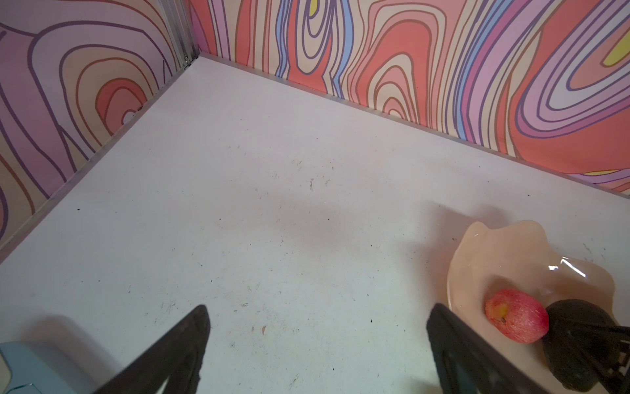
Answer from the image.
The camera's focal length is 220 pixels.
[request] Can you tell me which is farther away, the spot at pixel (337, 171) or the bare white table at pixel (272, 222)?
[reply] The spot at pixel (337, 171).
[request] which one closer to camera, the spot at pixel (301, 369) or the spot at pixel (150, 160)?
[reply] The spot at pixel (301, 369).
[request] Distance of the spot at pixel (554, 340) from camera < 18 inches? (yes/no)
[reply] Yes.
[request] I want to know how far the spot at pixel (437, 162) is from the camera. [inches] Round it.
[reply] 17 inches.
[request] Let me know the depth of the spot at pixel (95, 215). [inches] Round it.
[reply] 11 inches.
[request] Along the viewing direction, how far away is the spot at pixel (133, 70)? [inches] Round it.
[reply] 16 inches.
